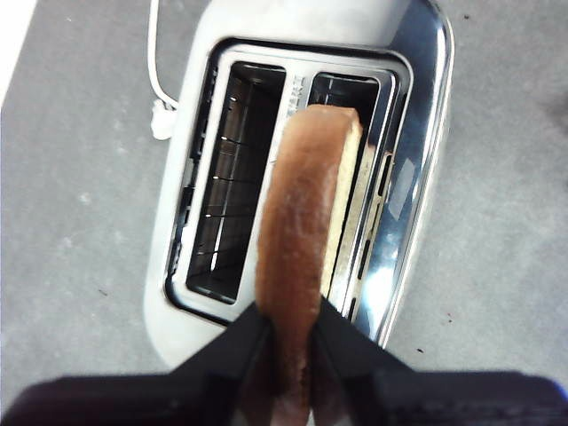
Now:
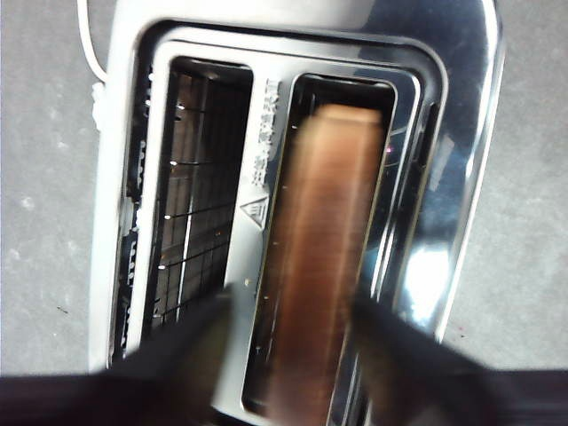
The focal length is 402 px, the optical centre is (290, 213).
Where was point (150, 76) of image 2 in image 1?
[215, 74]
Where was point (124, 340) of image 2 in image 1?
[174, 269]
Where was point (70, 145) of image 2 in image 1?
[128, 151]
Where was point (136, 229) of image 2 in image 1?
[192, 186]
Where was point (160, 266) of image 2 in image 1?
[207, 215]
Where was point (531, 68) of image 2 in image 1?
[506, 97]
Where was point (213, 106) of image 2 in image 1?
[254, 103]
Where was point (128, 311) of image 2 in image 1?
[179, 248]
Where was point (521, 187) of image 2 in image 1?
[499, 192]
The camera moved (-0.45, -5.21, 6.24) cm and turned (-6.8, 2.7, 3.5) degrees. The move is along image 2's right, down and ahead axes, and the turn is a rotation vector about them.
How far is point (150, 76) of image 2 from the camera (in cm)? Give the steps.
Match in image 1: (215, 74)
Lens distortion: small
With the camera's turn undone = (215, 74) rotated by (6.8, -2.7, -3.5) degrees = (181, 22)
Shift in y = 22 − 76 = -54 px
Pixels from centre = 22 − 213 = -191 px
Depth = (focal length × move down − pixels from centre × move ahead) ÷ shift = (402 × (-5.21) − (-191) × 6.24) ÷ (-54) = (-2094.42 − (-1191.84)) ÷ (-54) = -902.58 ÷ (-54) = 16.7 cm
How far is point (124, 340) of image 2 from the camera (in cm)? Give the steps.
Match in image 1: (174, 269)
Lens distortion: small
With the camera's turn undone = (174, 269) rotated by (6.8, -2.7, -3.5) degrees = (157, 229)
Shift in y = 229 − 340 = -111 px
Pixels from centre = 229 − 213 = 16 px
Depth = (focal length × move down − pixels from centre × move ahead) ÷ shift = (402 × (-5.21) − 16 × 6.24) ÷ (-111) = (-2094.42 − 99.84) ÷ (-111) = -2194.26 ÷ (-111) = 19.8 cm
